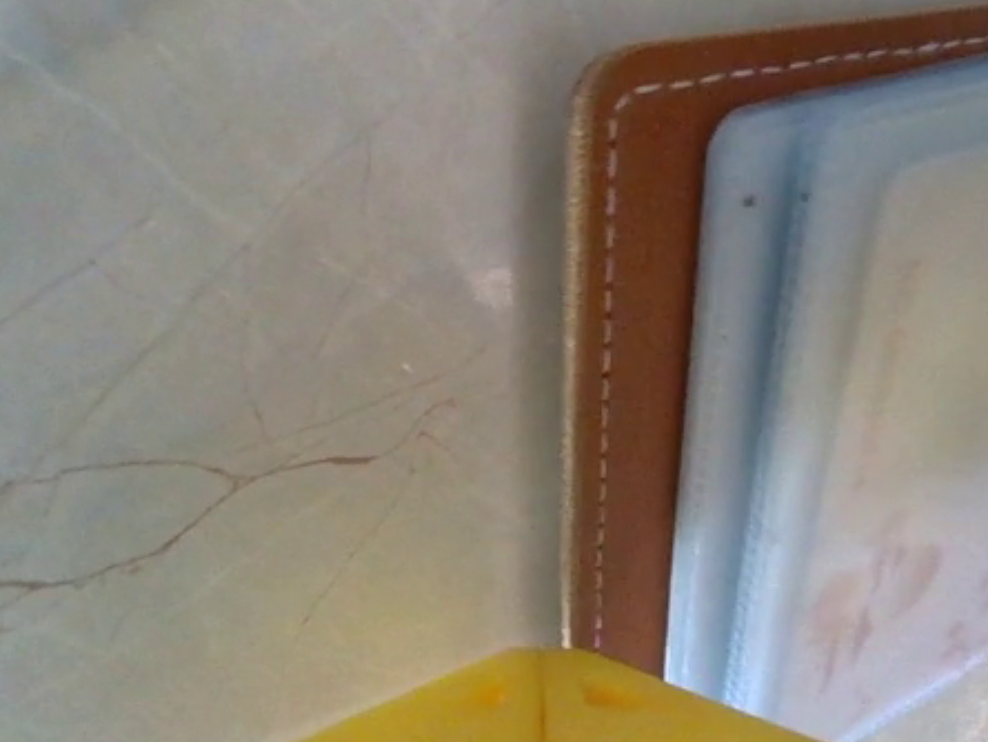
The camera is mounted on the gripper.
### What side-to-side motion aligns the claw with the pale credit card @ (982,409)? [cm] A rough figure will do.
right: 5 cm

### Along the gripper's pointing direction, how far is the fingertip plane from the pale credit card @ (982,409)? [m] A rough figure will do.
0.02 m

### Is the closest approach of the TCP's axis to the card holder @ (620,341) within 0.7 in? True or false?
false

